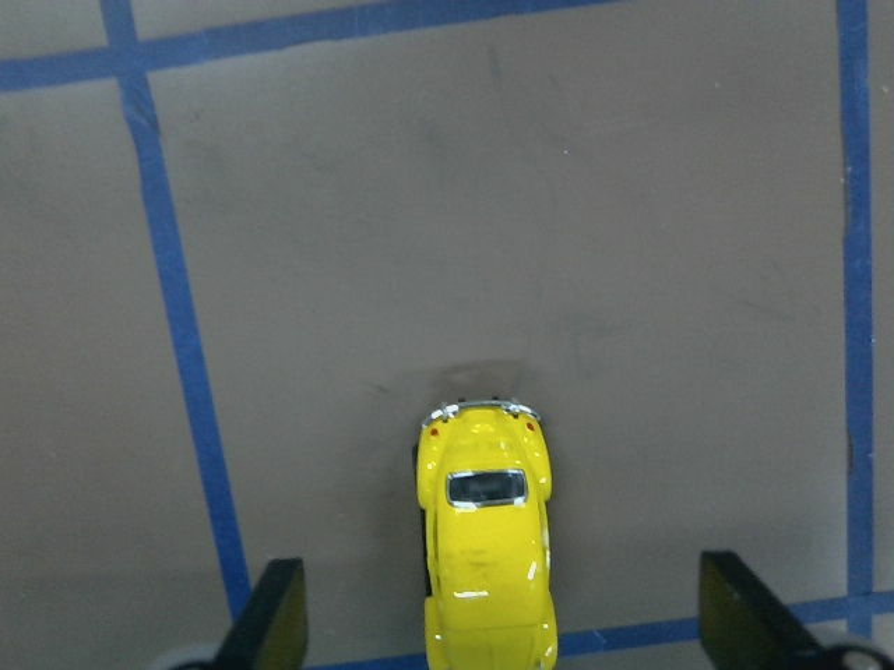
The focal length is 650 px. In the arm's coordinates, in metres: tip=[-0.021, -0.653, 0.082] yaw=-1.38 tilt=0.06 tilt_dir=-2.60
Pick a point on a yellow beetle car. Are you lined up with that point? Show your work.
Yellow beetle car: pixel (482, 459)
Going straight down, the gripper lands at: (486, 503)
Offset right in the image ≈ -0.001 m
Offset up in the image ≈ 0.011 m
Image right, in the arm's axes = (cos(yaw), sin(yaw)) = (cos(-1.38), sin(-1.38)) = (0.190, -0.982)
Image up, in the arm's axes = (-sin(yaw), cos(yaw)) = (0.982, 0.190)
Move = offset right · image right + offset up · image up = -0.001 · (0.190, -0.982) + 0.011 · (0.982, 0.190) = (0.011, 0.003) m
Target = tip + move = (-0.021, -0.653) + (0.011, 0.003) = (-0.010, -0.650) m
Distance to move = √(0.011² + 0.003²) = 0.011 m
Lined up (within 0.02 m)? 0.011 < 0.02, so yes
